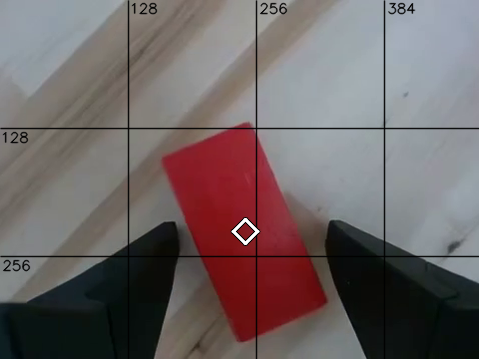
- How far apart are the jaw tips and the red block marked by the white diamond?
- 3.1 centimeters
